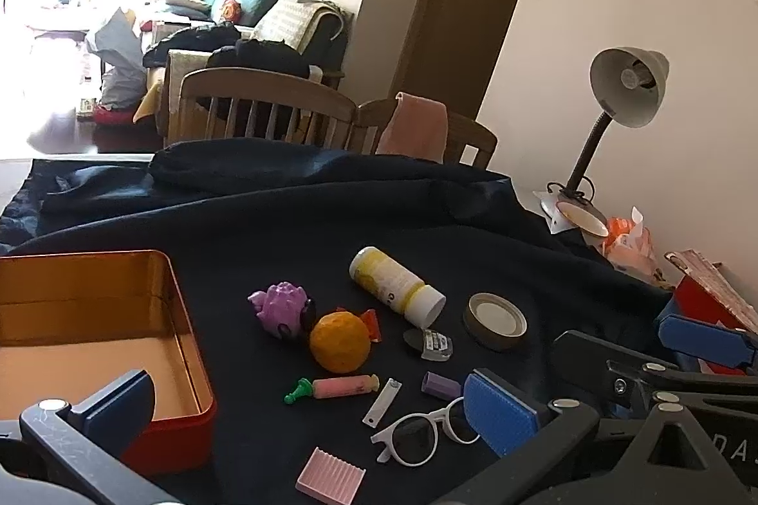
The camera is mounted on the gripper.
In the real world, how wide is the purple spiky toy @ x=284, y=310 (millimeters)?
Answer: Roughly 50 mm
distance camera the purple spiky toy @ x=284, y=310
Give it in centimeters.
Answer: Roughly 43.4 cm
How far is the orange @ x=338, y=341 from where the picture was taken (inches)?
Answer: Roughly 16.2 in
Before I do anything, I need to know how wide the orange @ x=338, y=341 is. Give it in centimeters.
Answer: Roughly 5.3 cm
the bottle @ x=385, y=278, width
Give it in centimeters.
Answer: Roughly 4.4 cm
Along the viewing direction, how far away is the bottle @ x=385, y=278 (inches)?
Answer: Roughly 20.4 in
